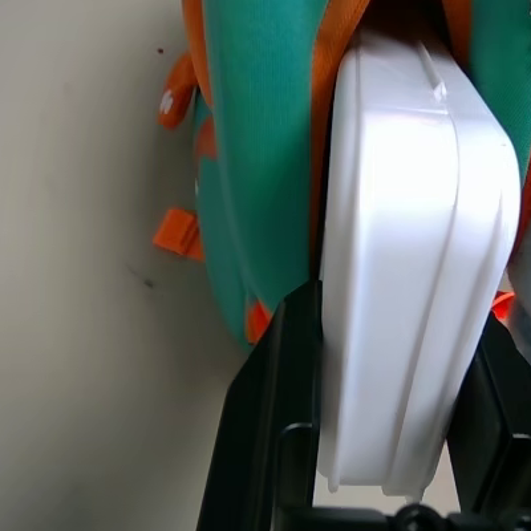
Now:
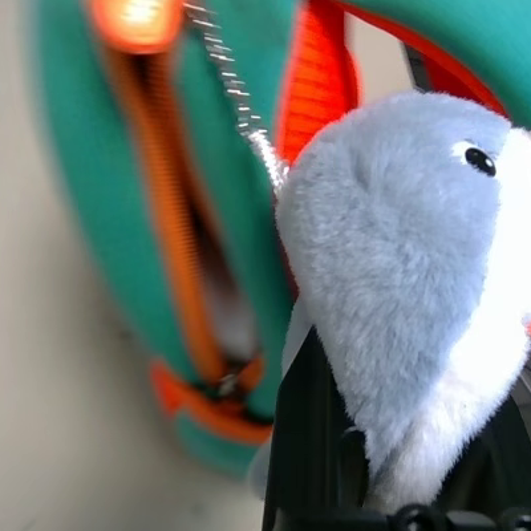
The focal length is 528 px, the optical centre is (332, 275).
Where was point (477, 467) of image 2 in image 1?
on the gripper
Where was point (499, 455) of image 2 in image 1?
on the gripper
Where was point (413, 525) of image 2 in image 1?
on the gripper
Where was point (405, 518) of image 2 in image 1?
on the gripper
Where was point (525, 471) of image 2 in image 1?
on the gripper
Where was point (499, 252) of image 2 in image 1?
out of view
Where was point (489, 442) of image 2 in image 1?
on the gripper
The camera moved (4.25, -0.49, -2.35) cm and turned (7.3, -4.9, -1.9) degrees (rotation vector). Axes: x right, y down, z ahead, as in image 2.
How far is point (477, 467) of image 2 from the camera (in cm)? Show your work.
In image 1: it moves with the camera, so can't triangulate
Depth: about 8.5 cm
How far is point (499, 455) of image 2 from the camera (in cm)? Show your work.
In image 1: it moves with the camera, so can't triangulate
Depth: about 8.3 cm
